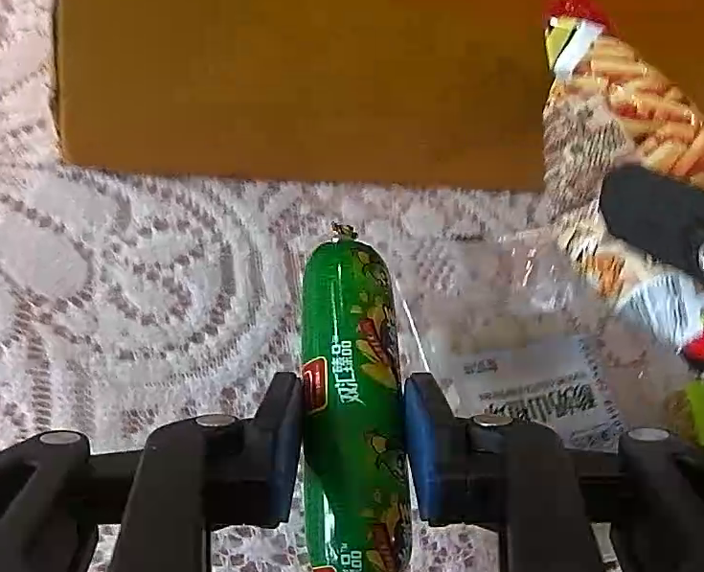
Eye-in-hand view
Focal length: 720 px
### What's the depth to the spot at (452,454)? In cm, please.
approx. 10.2 cm

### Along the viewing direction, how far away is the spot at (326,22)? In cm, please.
approx. 17.3 cm

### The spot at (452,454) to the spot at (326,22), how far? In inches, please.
approx. 4.6 in

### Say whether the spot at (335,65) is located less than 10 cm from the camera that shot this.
nope

